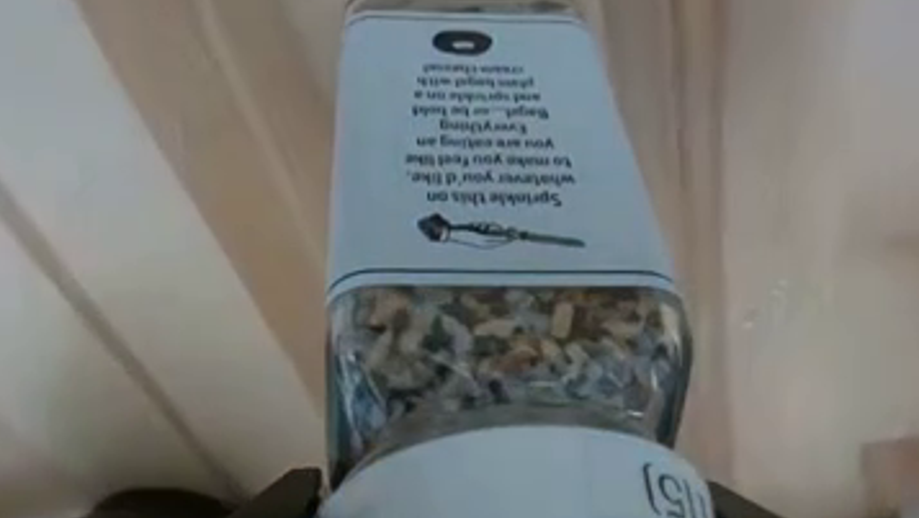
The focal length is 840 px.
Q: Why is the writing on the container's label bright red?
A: It isn't red; the writing is dark.
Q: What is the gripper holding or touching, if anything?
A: It seems to be the jar's white lid.
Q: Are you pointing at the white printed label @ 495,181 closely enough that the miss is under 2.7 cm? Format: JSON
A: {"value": false}
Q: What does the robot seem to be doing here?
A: It seems to be gripping or handling a seasoning jar above a wooden surface.
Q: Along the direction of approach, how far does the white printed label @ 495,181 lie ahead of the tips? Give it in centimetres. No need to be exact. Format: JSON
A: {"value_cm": 1}
